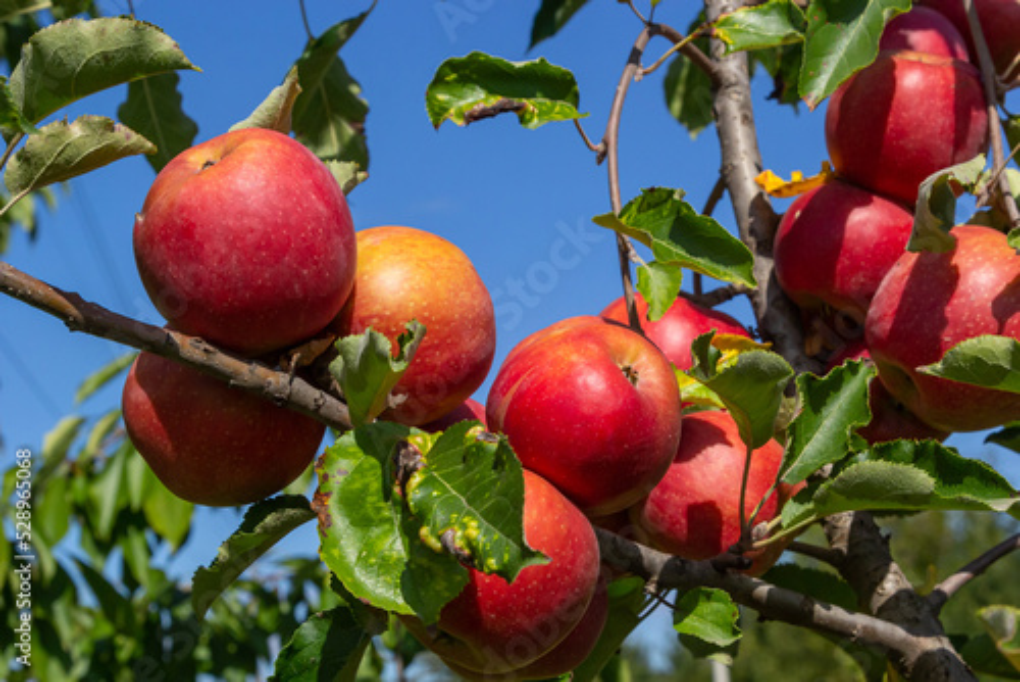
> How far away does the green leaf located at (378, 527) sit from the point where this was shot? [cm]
49.2cm
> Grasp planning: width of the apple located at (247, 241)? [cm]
7.8cm
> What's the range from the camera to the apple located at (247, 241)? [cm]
53.2cm
